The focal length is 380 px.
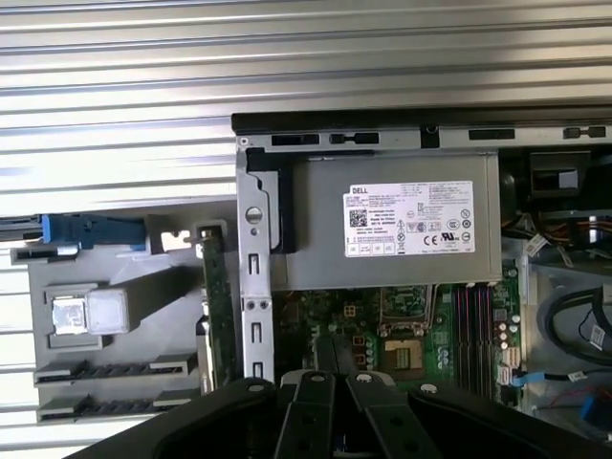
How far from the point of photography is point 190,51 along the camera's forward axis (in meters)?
0.38

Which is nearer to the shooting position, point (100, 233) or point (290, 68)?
point (100, 233)

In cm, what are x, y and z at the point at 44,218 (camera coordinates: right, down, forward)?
(-15.0, -0.9, 21.4)

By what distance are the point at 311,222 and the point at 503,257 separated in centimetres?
25.2

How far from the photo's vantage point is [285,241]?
0.21m

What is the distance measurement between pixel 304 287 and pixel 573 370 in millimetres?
336

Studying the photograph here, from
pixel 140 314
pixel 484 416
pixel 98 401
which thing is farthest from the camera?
pixel 98 401

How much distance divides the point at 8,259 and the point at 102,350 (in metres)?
0.13

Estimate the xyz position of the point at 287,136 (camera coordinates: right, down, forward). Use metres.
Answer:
(-0.011, -0.055, 0.212)

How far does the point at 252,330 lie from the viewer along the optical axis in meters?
0.21

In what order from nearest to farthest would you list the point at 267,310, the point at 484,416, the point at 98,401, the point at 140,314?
the point at 484,416
the point at 267,310
the point at 140,314
the point at 98,401

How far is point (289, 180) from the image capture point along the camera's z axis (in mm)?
212

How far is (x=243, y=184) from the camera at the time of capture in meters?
0.21

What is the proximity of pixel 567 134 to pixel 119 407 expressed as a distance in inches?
17.05

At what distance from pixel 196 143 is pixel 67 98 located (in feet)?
0.46

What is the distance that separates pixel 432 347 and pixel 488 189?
0.20 meters

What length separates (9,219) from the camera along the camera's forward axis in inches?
8.86

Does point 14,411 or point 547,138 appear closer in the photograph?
point 547,138

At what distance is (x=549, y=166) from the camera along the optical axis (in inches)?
8.88

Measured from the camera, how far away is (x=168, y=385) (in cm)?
37.0

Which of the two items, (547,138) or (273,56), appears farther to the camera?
(273,56)

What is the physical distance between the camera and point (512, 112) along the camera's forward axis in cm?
21.3

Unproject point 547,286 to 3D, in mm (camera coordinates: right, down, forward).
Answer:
(243, 53, 378)
